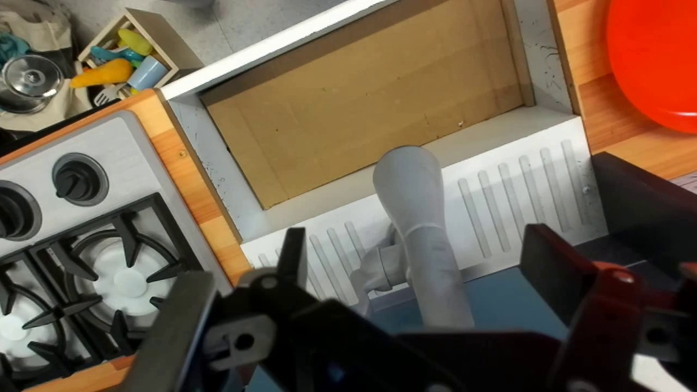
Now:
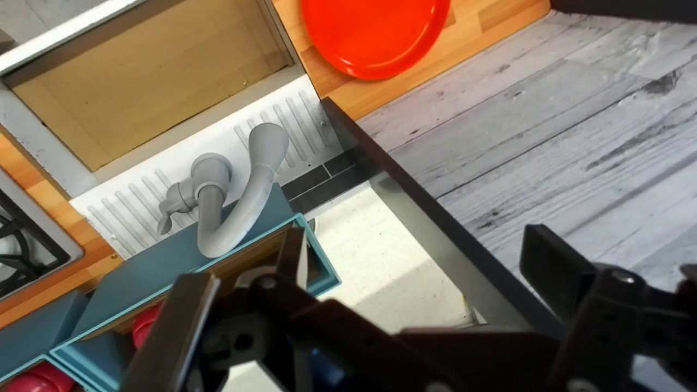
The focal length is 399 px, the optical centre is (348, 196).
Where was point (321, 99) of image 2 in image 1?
[593, 154]
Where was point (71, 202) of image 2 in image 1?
[242, 246]
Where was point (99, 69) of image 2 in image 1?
[298, 93]
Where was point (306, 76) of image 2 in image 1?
[578, 120]
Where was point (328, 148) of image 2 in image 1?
[585, 226]
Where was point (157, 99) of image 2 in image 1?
[352, 133]
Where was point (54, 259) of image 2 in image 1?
hidden
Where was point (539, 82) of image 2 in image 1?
out of view
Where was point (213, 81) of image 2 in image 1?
[422, 117]
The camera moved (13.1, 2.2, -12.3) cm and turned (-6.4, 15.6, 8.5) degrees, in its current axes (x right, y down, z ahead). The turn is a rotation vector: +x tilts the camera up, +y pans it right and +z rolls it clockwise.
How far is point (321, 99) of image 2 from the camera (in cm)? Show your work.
In image 1: (593, 154)
Lens distortion: small
With the camera's turn undone = (593, 154) rotated by (6.4, -15.6, -8.5) degrees = (455, 90)
Parallax in x = 455 - 321 = 134 px
Pixels from centre = 455 - 348 = 107 px
Depth = (focal length * move right - pixels from centre * move ahead) / parallax = (399 * 13.1 - 107 * (-12.3)) / 134 = (5226.9 - (-1316.1)) / 134 = 6543 / 134 = 48.8 cm
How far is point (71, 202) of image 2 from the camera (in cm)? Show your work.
In image 1: (242, 246)
Lens distortion: small
With the camera's turn undone = (242, 246) rotated by (6.4, -15.6, -8.5) degrees = (122, 230)
Parallax in x = 122 - 71 = 51 px
Pixels from centre = 122 - 348 = -226 px
Depth = (focal length * move right - pixels from centre * move ahead) / parallax = (399 * 13.1 - (-226) * (-12.3)) / 51 = (5226.9 - 2779.8) / 51 = 2447.1 / 51 = 48.0 cm
